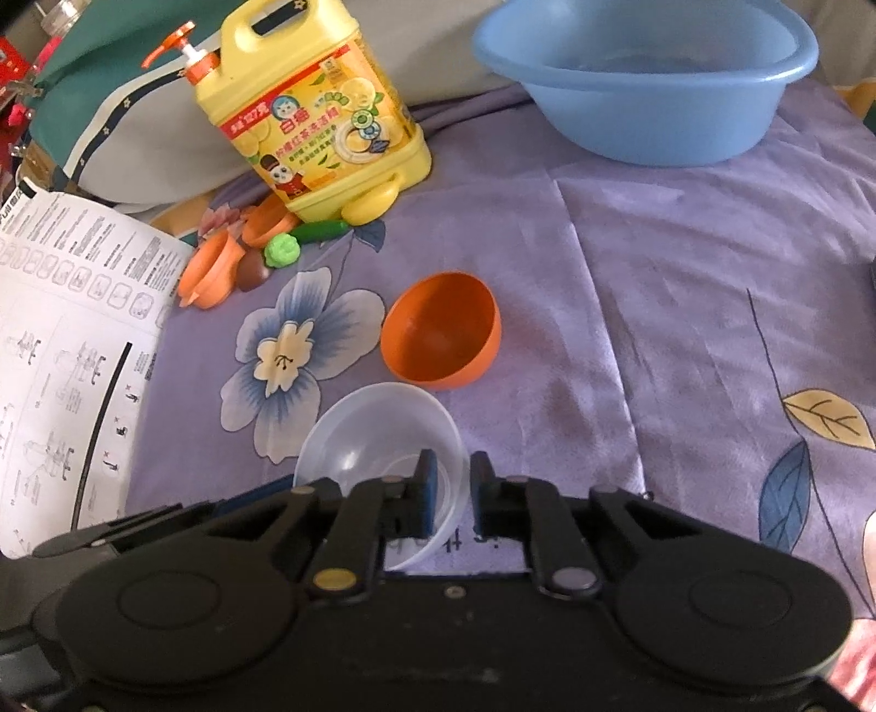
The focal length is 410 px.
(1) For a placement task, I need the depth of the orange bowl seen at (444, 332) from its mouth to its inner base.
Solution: 2.6cm
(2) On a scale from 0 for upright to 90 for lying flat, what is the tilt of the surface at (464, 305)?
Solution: 39 deg
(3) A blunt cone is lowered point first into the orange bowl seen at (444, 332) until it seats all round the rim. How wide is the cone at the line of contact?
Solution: 6.0cm
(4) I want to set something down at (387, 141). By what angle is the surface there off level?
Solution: 88 deg
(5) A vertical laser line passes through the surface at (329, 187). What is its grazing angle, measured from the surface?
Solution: 2 deg
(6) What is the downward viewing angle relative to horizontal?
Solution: 51 deg
